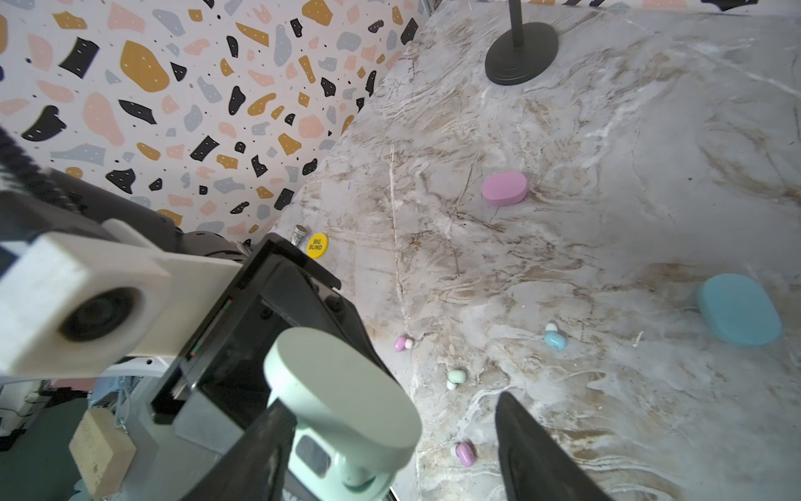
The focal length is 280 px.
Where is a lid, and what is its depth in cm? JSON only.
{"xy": [347, 390], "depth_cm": 9.0}
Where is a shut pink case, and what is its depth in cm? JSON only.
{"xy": [504, 186], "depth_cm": 39.0}
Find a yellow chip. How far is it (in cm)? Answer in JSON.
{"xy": [317, 245], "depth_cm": 55.1}
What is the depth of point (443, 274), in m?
0.412
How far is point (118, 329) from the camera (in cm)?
8.9
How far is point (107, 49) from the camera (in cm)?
42.3
